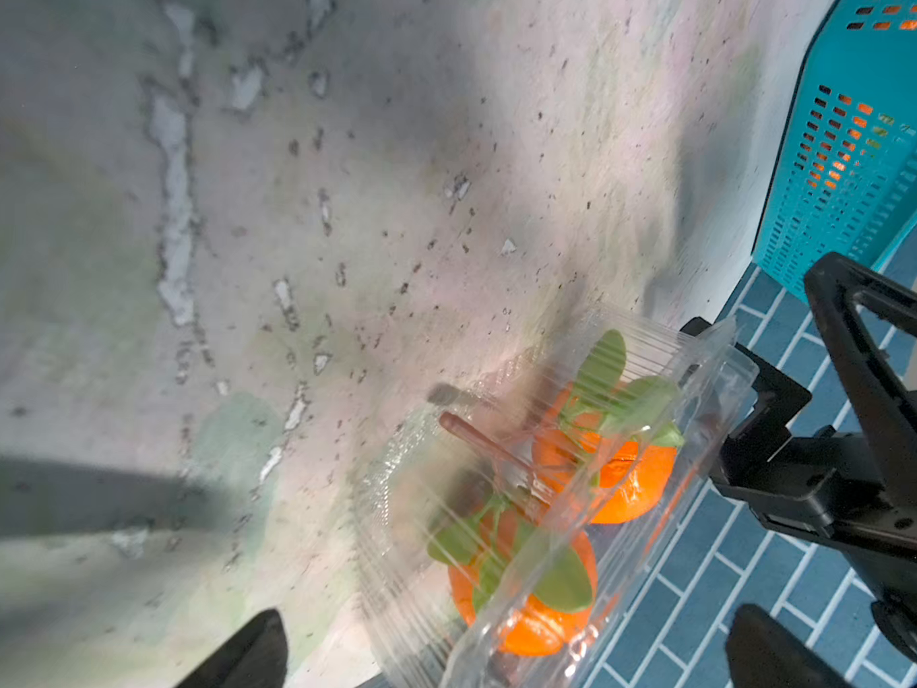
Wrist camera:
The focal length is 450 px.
For the fingers to line up with the container at x=407, y=484, the hand should shift 3.2 centimeters left.
The along-axis distance from the fingertips to the container at x=407, y=484 works out to 4.8 centimeters.
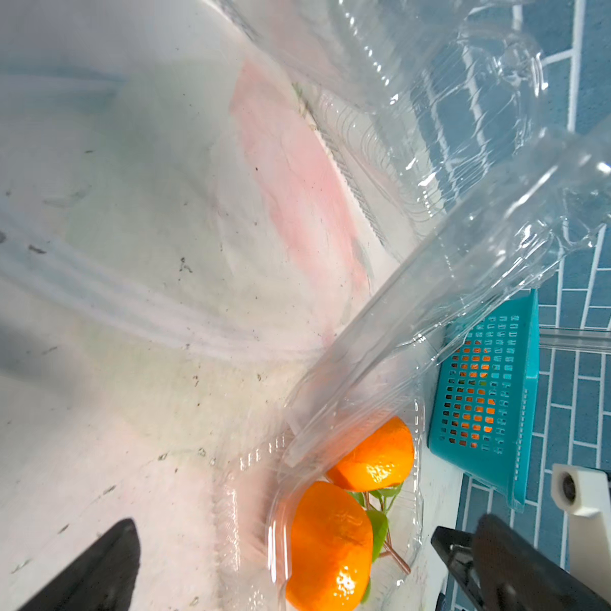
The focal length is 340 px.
For the fingers to line up with the oranges at x=332, y=534, the hand should shift 1.3 centimeters right.
The along-axis distance from the fingertips to the oranges at x=332, y=534 works out to 5.2 centimeters.
